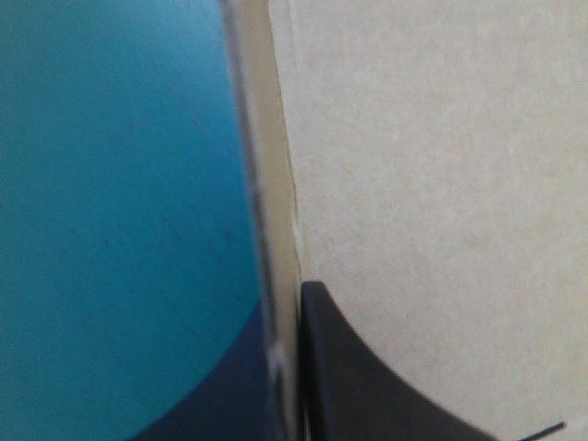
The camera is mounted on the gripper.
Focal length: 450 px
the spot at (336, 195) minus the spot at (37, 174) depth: -4.1 centimetres
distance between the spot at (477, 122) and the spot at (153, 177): 18.4 centimetres
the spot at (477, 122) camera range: 23.3 centimetres
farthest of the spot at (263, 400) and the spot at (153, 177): the spot at (153, 177)
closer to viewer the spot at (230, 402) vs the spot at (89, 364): the spot at (230, 402)
